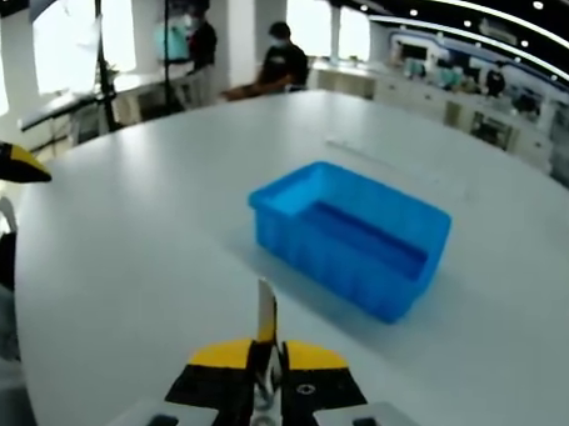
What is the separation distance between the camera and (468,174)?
0.46m

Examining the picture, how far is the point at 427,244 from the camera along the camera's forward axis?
0.25 m

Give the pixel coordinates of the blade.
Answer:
(264,321)

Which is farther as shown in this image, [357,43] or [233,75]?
[357,43]

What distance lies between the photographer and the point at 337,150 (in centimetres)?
49.0

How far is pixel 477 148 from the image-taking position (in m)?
0.63

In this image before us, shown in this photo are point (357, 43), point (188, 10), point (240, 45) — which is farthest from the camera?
point (357, 43)

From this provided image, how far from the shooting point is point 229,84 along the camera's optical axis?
13.062ft

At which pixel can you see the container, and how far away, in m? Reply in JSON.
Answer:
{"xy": [352, 234], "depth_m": 0.281}

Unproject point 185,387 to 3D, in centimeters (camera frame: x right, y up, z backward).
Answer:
(-2.7, -5.0, -6.0)

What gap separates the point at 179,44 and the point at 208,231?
1.69m

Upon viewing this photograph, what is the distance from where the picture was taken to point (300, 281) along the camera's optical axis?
8.99 inches

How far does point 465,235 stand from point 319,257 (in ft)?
0.74

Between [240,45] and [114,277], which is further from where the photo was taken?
[240,45]

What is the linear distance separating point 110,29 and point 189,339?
449.1 cm

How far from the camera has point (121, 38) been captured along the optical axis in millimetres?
2813

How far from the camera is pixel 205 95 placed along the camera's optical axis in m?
2.20

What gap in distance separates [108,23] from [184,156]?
13.710ft

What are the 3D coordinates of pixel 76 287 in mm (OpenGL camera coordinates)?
(-199, -75, -191)
